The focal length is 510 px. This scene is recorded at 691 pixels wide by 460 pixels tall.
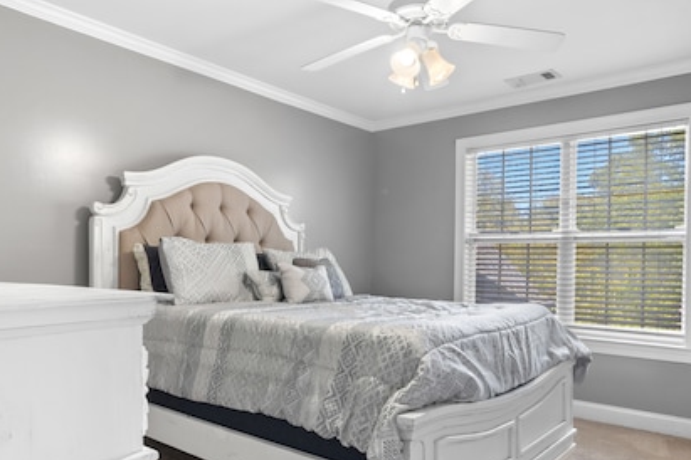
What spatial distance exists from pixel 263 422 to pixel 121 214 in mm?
1567

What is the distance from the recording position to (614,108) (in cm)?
334

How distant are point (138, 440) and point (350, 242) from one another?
143 inches

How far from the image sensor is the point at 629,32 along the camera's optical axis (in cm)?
273

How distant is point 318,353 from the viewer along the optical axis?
172 centimetres

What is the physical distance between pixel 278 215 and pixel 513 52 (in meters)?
1.86

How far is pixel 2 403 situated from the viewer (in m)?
0.63

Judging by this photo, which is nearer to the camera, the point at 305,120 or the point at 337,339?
the point at 337,339

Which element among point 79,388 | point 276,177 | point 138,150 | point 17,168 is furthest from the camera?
point 276,177

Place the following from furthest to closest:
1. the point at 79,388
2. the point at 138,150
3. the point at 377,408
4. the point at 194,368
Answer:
1. the point at 138,150
2. the point at 194,368
3. the point at 377,408
4. the point at 79,388

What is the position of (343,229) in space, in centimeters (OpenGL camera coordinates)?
(0, 0, -433)

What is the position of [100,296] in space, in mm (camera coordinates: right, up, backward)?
(-344, -96, -741)

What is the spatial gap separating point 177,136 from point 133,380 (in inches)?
107

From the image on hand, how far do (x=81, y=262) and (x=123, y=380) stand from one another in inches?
91.5

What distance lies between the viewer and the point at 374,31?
2.80m

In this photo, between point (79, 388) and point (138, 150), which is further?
point (138, 150)

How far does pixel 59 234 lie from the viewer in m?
2.72

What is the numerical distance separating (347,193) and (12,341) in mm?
3778

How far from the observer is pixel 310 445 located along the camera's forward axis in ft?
5.67

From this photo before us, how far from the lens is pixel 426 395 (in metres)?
1.49

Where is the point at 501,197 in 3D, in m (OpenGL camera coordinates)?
(1.21, 0.24, -3.87)

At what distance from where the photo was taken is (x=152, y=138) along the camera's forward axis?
313 cm

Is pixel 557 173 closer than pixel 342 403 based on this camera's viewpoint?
No
